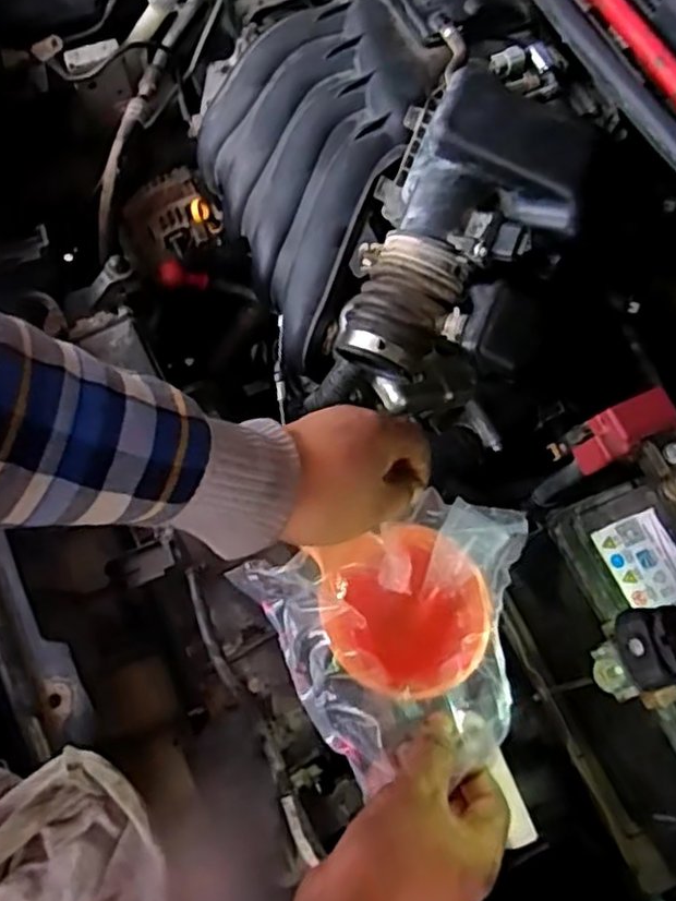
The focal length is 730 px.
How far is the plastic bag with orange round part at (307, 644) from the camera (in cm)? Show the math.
Edge pixels: (270, 624), (528, 525)
True size: about 17.9 cm
Apparent size = sqrt((528 - 270)^2 + (624 - 525)^2) = 276 px
Depth = focal length * true size / apparent size = 730 * 17.9 / 276 = 47.3 cm
